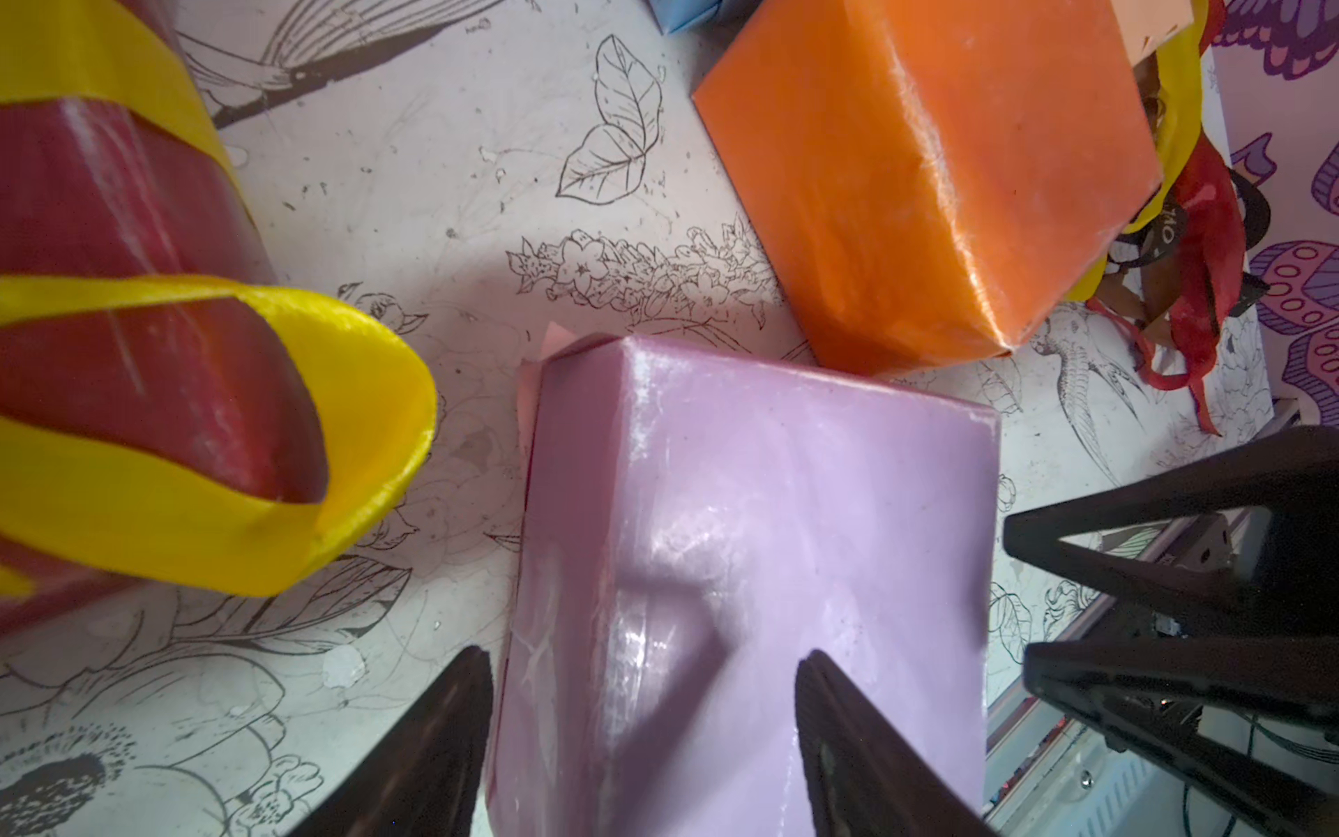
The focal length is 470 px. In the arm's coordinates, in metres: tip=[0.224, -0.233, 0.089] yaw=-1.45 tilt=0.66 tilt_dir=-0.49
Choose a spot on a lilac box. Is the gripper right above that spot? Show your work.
Lilac box: at (760, 510)
Going straight down, the gripper lands at: (644, 673)
Offset right in the picture ~ 0.029 m
Offset up in the picture ~ 0.029 m
Picture right, in the arm's axes = (cos(yaw), sin(yaw)) = (cos(-1.45), sin(-1.45)) = (0.121, -0.993)
Picture up, in the arm's axes = (-sin(yaw), cos(yaw)) = (0.993, 0.121)
Move = offset right * picture right + offset up * picture up = 0.029 * (0.121, -0.993) + 0.029 * (0.993, 0.121) = (0.032, -0.025) m
Target = tip + move = (0.224, -0.233) + (0.032, -0.025) = (0.256, -0.258) m
Distance to move = sqrt(0.032**2 + (-0.025)**2) = 0.041 m
Lined up (within 0.02 m)? 0.041 >= 0.02, so no
